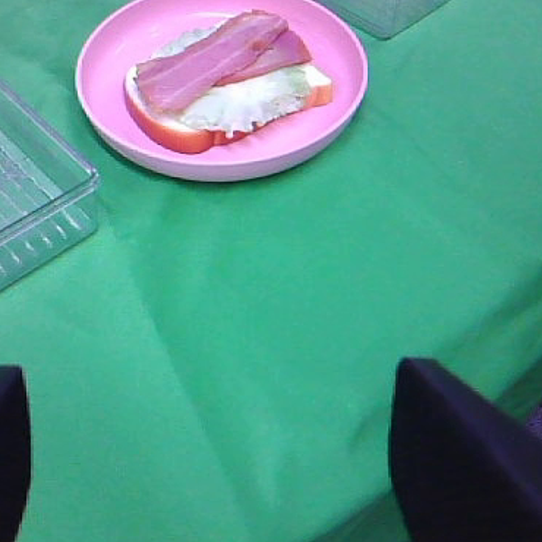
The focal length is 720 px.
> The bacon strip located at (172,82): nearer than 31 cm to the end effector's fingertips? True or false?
False.
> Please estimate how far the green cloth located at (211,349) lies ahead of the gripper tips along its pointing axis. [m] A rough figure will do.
Approximately 0.25 m.
